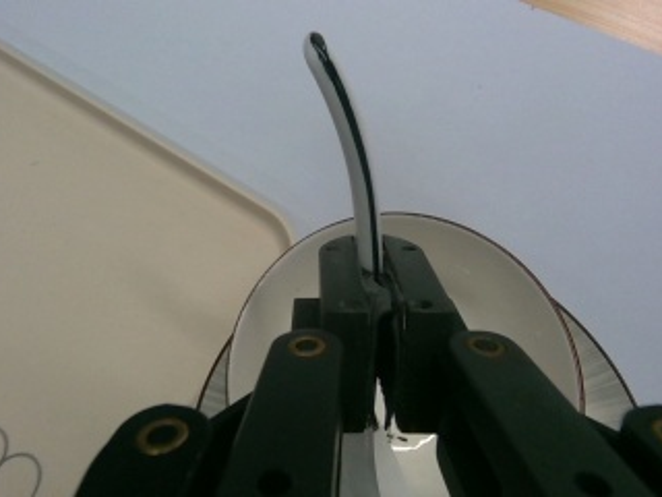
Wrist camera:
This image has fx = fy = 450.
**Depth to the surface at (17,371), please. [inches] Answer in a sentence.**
The surface at (17,371) has a depth from the camera of 8.5 in.

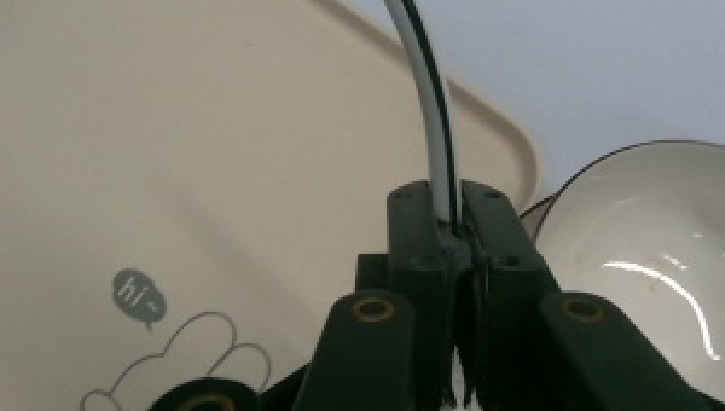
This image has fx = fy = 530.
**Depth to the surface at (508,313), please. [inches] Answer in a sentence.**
The surface at (508,313) has a depth from the camera of 3.1 in.

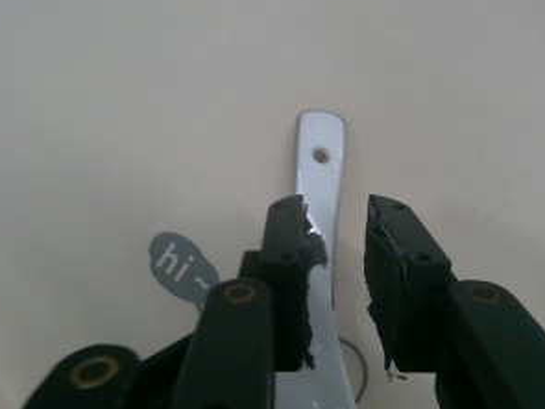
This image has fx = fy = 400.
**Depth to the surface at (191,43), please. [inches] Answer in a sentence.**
The surface at (191,43) has a depth from the camera of 6.6 in.

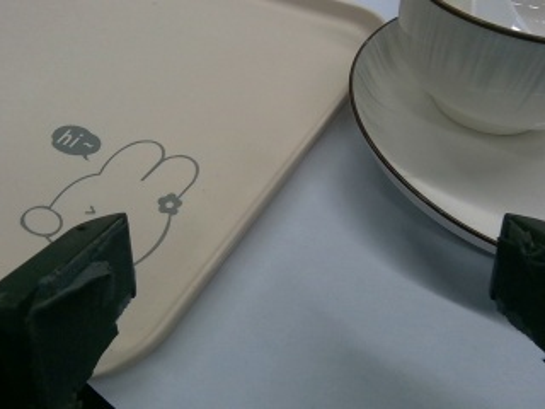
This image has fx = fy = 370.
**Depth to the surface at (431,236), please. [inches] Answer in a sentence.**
The surface at (431,236) has a depth from the camera of 6.3 in.

